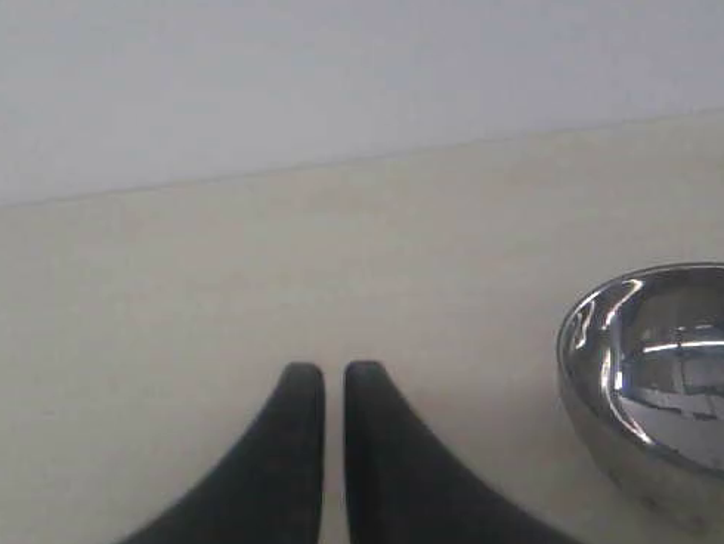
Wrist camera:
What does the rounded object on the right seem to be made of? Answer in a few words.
Shiny, polished metal
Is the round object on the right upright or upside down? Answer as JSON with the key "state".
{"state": "upright"}
Would you say the shiny bowl at (699, 395) lies more than 55 cm from where the camera is? Answer in JSON.
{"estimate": false}
Kindly provide the distance between pixel (49, 58) and pixel (79, 228). Report lengths in cm. Answer in JSON.
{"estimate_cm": 15.4}
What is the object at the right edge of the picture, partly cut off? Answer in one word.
Bowl
Measure how far pixel (73, 206) and pixel (243, 392) are from each other. Report lengths in cm. Answer in JSON.
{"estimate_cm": 37.2}
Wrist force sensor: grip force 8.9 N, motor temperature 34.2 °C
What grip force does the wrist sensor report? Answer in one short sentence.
The grip force is 8.9 N.
How far is it from the shiny bowl at (699, 395) over to pixel (571, 269), in cm? Answer in JSON.
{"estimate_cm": 14.0}
